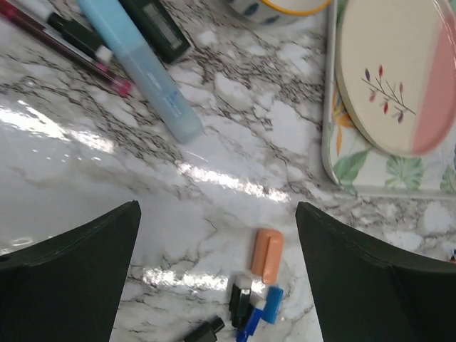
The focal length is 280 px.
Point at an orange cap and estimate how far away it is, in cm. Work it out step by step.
Location: (269, 239)
Edges: (262, 281), (272, 230)
Span in pixels = √((272 - 262)² + (281 - 230)²) = 52 px
Physical span ≈ 4.3 cm
Depth = focal length · physical span / span in pixels = 280 · 4.3 / 52 = 23.2 cm
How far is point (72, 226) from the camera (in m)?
0.187
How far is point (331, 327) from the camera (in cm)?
10.2
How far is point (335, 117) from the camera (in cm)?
28.4
